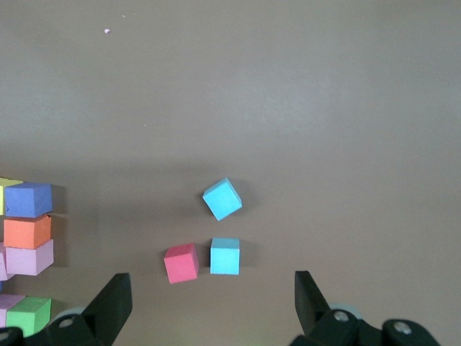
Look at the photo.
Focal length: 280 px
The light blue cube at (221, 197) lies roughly 40.9 cm from the fingertips.
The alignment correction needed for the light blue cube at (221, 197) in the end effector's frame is 0.7 cm left and 3.6 cm down.
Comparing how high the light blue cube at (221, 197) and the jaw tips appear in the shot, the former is higher.
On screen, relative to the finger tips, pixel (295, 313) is lower.
